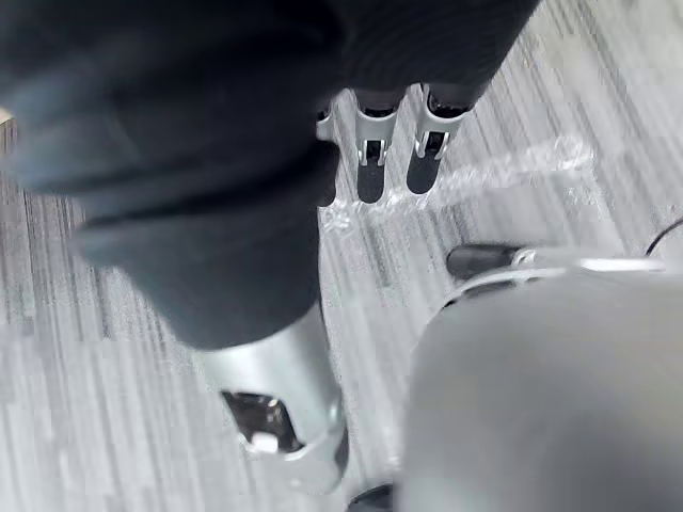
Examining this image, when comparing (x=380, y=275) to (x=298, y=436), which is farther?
(x=380, y=275)

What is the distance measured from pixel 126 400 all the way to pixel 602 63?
1.108m

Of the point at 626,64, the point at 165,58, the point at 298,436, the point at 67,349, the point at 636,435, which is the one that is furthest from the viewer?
the point at 67,349

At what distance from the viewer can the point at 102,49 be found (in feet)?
0.106

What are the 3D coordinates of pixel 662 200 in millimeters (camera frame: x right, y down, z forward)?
(485, -100, 469)

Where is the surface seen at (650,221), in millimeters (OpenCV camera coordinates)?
(468, -69, 471)

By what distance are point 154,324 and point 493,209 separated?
72.0 centimetres

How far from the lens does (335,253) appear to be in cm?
61.2

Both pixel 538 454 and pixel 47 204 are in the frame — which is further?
pixel 47 204

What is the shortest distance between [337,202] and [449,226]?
20.9 centimetres

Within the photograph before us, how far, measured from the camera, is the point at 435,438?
0.418 feet

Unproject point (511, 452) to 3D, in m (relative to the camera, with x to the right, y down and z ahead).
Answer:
(0.060, 0.062, 0.108)

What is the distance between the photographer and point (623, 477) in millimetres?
88

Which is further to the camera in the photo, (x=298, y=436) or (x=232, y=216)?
(x=298, y=436)

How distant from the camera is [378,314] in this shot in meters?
0.578

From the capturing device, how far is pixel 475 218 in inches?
21.37

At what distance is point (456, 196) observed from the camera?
55.6cm

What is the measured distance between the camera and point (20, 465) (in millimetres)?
807

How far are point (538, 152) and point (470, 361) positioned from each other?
51.3cm

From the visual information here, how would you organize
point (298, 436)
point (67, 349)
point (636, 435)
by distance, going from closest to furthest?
point (298, 436) < point (636, 435) < point (67, 349)

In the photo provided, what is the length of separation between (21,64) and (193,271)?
2.8 cm

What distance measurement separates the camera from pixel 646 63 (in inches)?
19.36
